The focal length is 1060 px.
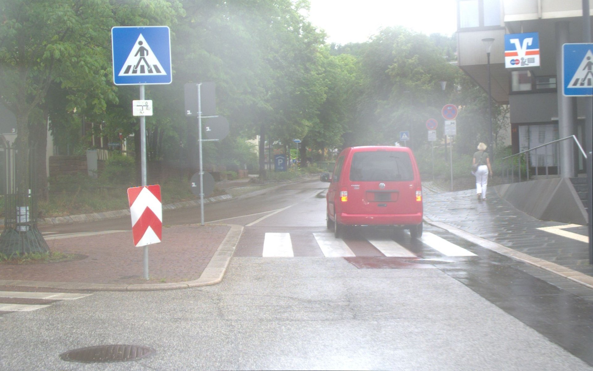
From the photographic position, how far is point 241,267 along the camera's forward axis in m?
15.6

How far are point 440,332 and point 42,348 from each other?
354 cm

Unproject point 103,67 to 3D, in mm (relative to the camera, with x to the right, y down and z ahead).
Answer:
(-2741, -1634, 15216)

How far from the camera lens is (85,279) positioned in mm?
13493

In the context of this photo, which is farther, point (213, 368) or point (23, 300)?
point (23, 300)

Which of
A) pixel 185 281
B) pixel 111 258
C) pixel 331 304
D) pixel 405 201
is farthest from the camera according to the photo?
pixel 405 201

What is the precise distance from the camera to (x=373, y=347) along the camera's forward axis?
29.5ft

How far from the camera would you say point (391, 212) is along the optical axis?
65.4 ft

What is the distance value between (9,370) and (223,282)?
222 inches

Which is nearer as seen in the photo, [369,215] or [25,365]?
[25,365]

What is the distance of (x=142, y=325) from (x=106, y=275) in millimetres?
3133

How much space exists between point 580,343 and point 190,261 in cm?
826

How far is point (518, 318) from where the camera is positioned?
1063 centimetres

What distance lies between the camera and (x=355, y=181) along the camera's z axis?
789 inches

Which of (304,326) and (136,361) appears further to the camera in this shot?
(304,326)

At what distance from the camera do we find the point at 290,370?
7964 mm

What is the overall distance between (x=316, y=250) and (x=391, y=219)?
206cm

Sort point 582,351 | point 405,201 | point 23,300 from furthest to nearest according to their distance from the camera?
point 405,201 > point 23,300 > point 582,351

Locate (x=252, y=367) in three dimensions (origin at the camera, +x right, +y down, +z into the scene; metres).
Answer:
(-0.32, 1.40, 8.04)

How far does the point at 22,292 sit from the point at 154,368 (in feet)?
17.5

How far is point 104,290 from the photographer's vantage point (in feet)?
43.0

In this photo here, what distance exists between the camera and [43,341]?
30.5 feet

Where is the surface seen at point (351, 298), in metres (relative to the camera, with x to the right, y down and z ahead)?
(0.66, 1.34, 12.23)
